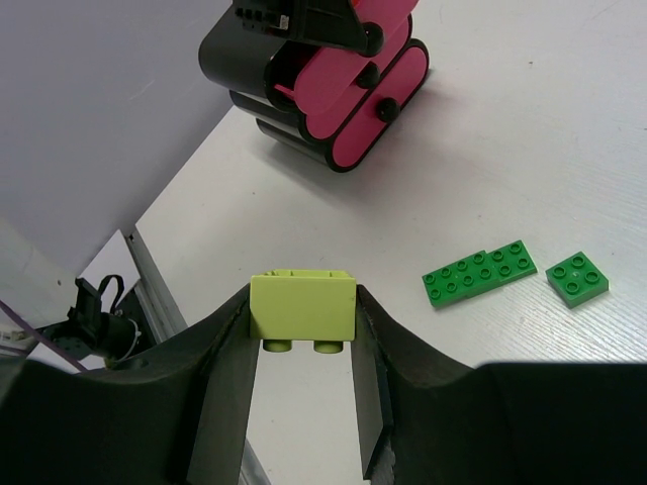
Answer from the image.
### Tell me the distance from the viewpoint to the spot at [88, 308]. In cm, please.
52.9

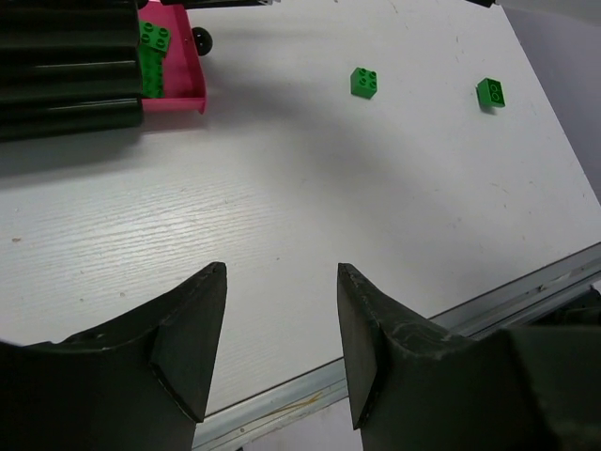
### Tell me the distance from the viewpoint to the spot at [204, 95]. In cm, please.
39.2

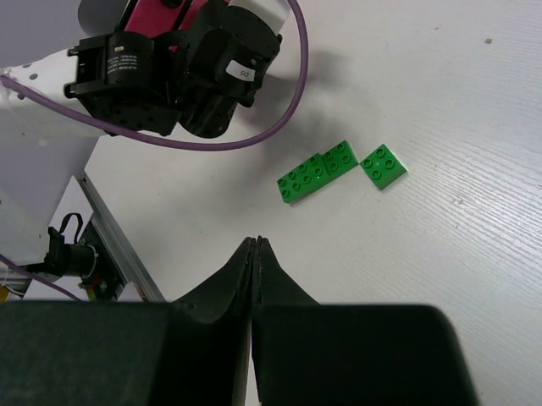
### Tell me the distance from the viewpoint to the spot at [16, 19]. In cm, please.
64.9

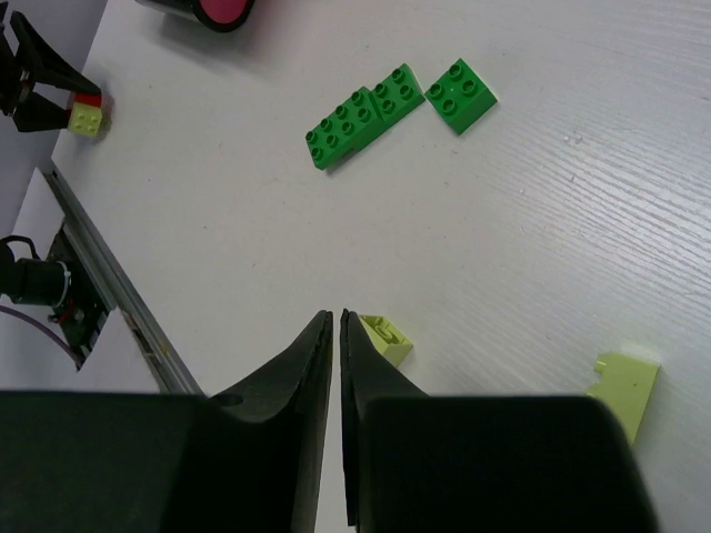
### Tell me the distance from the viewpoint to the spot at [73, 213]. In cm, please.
66.2

